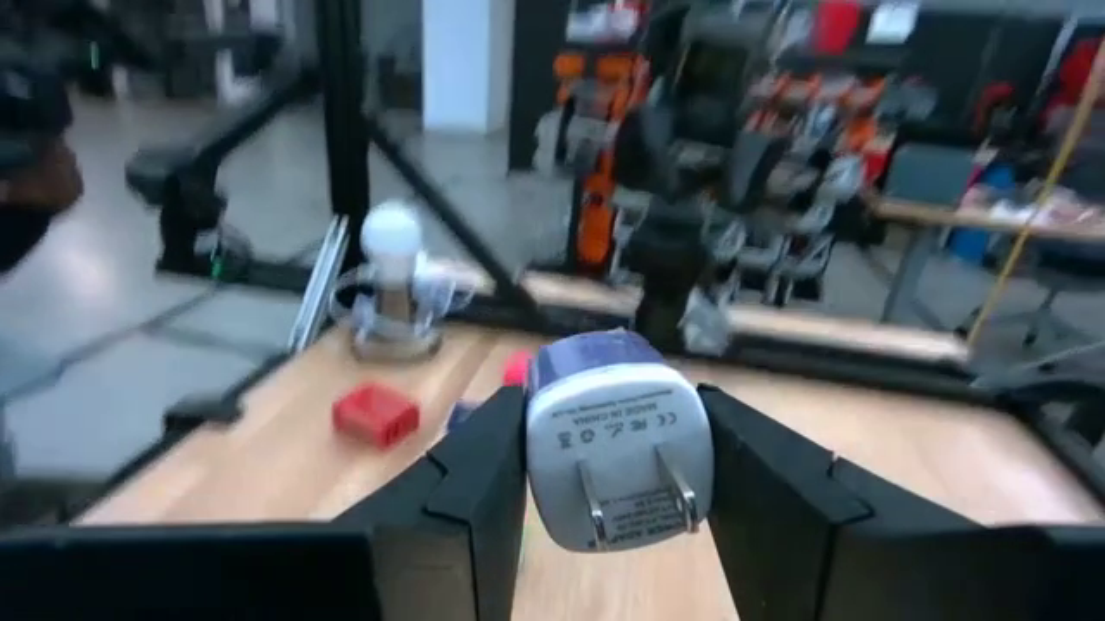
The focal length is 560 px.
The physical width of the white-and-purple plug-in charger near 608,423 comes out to 29 mm.
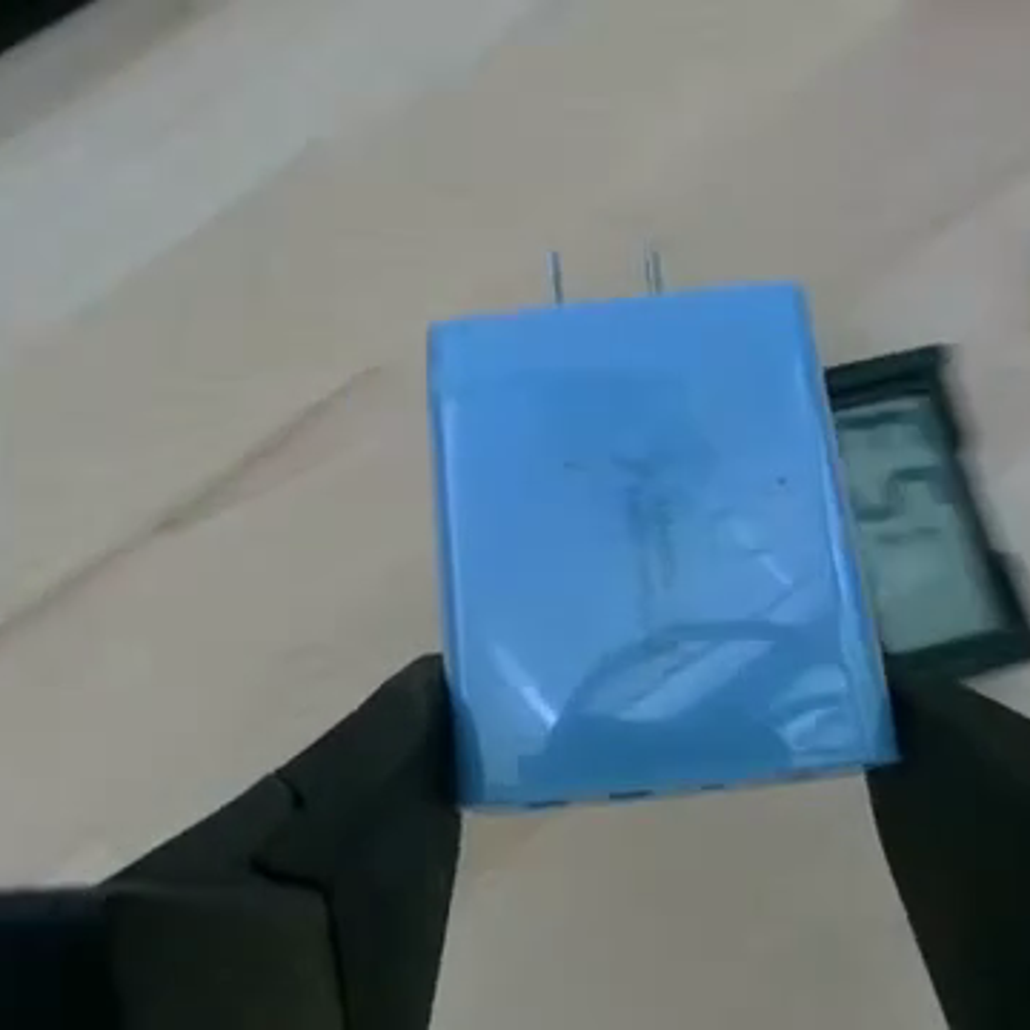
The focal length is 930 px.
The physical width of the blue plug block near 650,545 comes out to 43 mm.
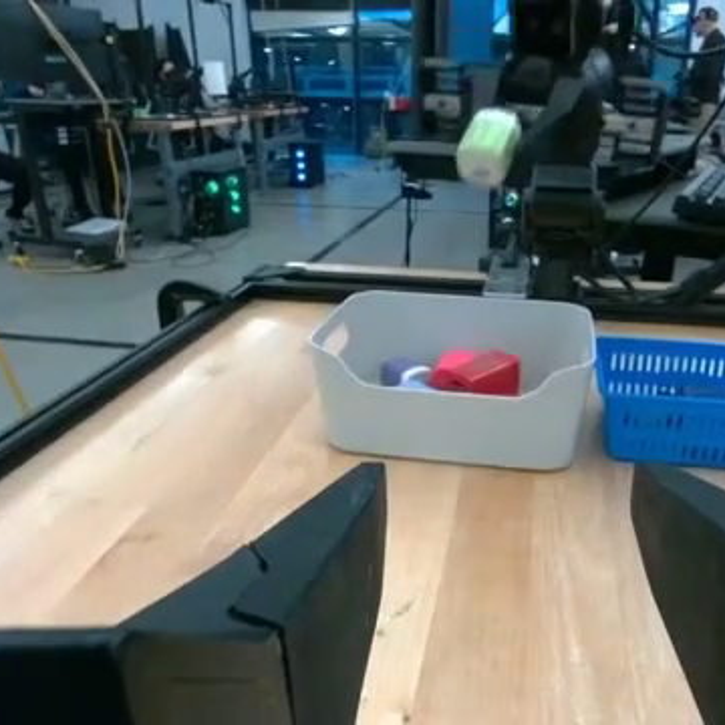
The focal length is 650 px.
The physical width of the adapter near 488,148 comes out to 34 mm.
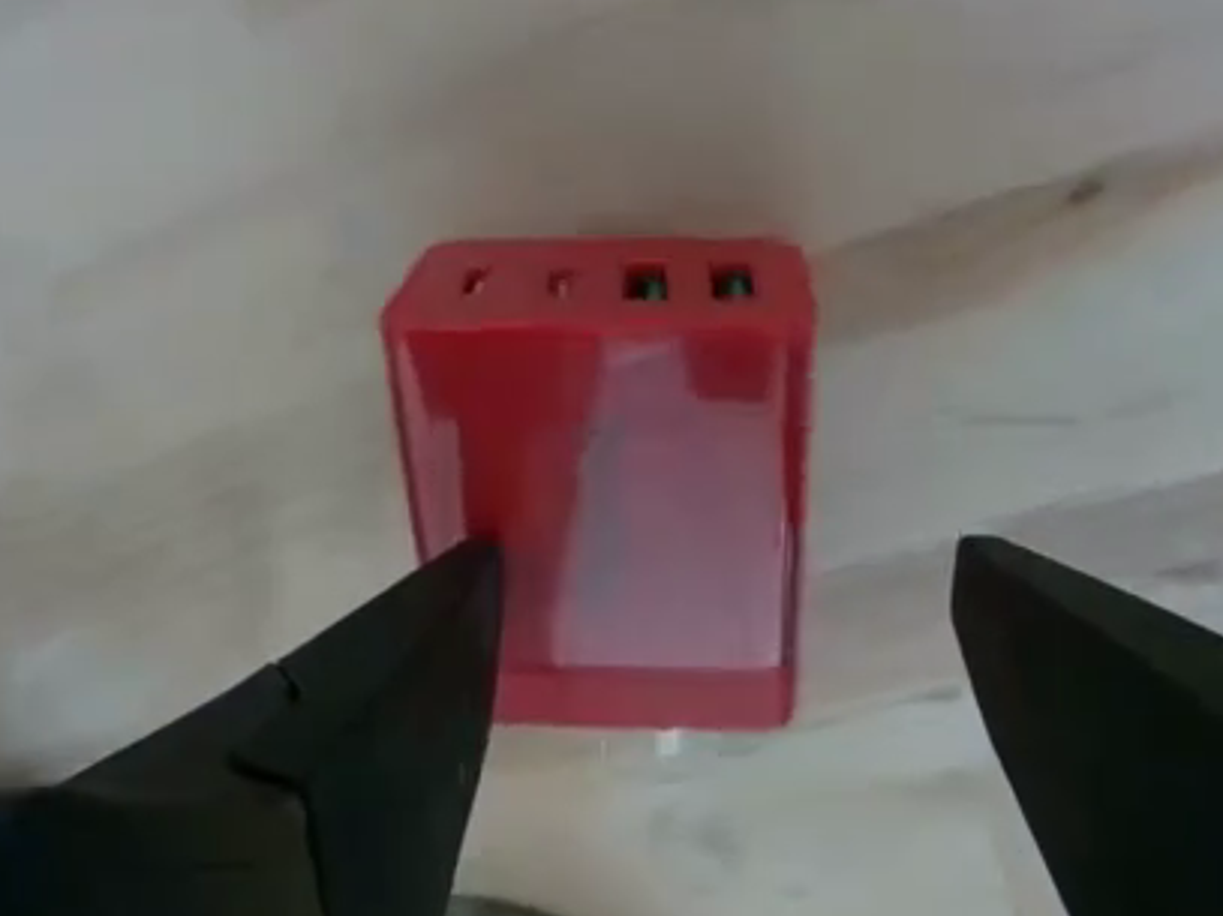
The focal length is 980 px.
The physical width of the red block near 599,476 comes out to 44 mm.
